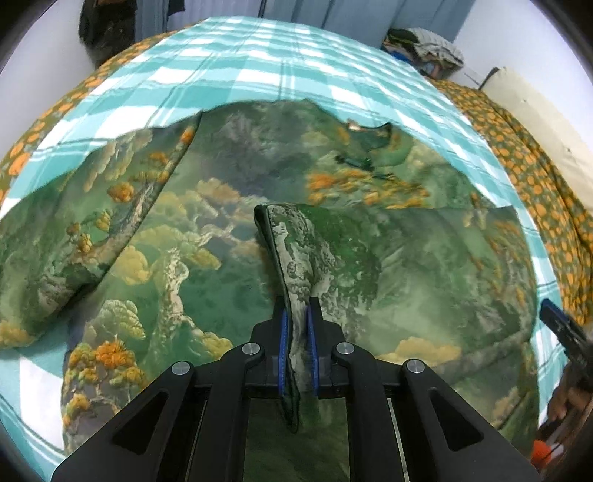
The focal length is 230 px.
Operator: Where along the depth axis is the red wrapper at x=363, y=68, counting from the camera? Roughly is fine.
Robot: can't see any red wrapper
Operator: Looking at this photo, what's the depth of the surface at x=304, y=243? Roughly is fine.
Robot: approx. 12 centimetres
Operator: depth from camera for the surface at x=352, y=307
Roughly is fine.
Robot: approx. 13 centimetres
